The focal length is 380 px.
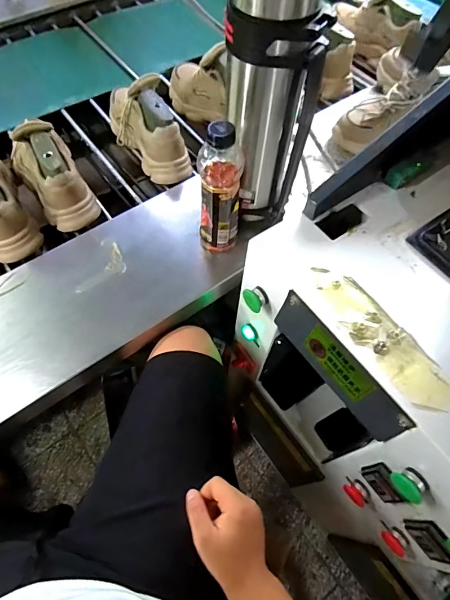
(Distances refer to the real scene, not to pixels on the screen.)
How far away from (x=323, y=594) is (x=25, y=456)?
0.93m

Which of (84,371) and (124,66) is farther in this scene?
(124,66)

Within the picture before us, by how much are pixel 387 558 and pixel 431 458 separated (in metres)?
0.43

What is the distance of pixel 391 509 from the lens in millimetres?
577

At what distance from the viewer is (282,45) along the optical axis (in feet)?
1.52

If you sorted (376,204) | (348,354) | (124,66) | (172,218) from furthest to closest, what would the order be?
(124,66)
(172,218)
(376,204)
(348,354)

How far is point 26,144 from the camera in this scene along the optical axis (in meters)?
0.68

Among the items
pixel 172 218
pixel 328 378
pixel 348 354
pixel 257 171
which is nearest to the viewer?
pixel 348 354

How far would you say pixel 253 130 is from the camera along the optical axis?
0.57 metres

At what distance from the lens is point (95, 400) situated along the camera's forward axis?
1.20m

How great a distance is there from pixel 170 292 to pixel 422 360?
38.5 centimetres

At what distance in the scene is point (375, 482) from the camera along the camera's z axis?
1.820 feet

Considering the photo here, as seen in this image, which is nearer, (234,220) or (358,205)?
(358,205)

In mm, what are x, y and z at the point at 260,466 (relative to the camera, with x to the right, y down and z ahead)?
(108, 510, 1162)

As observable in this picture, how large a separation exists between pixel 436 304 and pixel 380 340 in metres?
0.10

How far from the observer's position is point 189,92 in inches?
34.65

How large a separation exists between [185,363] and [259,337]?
0.15 metres

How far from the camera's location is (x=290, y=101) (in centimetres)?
52.3

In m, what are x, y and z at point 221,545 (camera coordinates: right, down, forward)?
(-0.004, 0.259, 0.400)

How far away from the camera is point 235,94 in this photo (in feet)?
1.73

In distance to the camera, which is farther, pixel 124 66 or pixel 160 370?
pixel 124 66

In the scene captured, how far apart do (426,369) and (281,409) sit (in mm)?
412

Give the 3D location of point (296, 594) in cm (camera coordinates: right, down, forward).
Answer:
(19.3, 79.6, 103.3)
